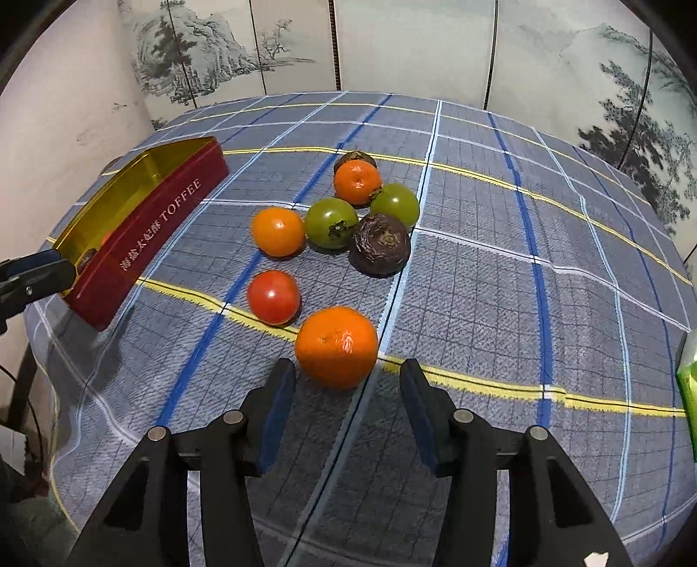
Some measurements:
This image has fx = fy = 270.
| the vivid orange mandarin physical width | 38 mm. |
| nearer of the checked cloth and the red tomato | The red tomato. |
